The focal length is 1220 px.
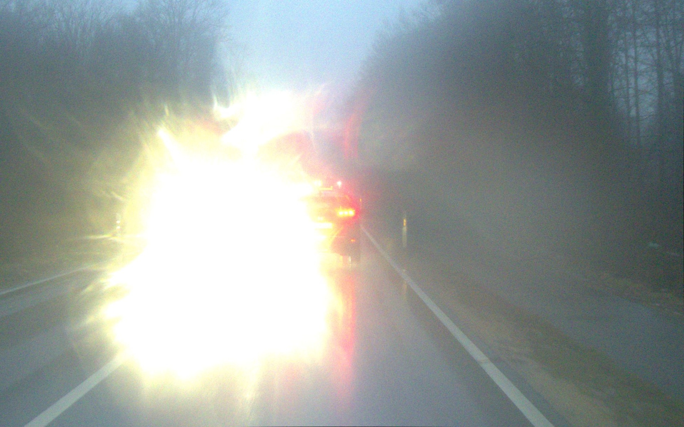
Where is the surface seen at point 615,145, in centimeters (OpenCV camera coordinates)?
(841, -195, 3725)

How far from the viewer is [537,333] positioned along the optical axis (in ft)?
44.2

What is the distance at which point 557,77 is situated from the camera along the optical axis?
3805 cm

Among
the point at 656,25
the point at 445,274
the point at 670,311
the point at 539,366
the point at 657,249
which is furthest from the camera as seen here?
the point at 657,249

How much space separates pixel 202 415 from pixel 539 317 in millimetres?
7946

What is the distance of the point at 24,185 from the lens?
43069mm

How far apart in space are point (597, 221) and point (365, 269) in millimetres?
15785

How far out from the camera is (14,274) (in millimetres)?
23690

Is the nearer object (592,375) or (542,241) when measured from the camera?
(592,375)

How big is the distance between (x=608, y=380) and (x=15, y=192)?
3525 cm

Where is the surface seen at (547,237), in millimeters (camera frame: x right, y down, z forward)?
(7218, 968, 42421)

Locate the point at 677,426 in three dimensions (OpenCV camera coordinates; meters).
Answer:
(2.34, 1.50, 8.47)

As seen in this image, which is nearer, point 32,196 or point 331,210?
point 331,210

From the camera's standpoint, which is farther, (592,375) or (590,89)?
(590,89)

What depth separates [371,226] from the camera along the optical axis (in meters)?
25.0

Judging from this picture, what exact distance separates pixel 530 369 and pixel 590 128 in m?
27.4

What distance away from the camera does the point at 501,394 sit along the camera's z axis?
952cm

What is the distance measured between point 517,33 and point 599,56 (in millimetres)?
2719

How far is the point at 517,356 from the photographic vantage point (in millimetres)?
12336

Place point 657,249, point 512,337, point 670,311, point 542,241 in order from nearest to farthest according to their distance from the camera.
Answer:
1. point 512,337
2. point 670,311
3. point 657,249
4. point 542,241

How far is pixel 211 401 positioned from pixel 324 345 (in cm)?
1628

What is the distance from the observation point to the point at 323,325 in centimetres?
2491

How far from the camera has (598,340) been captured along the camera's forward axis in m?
13.3
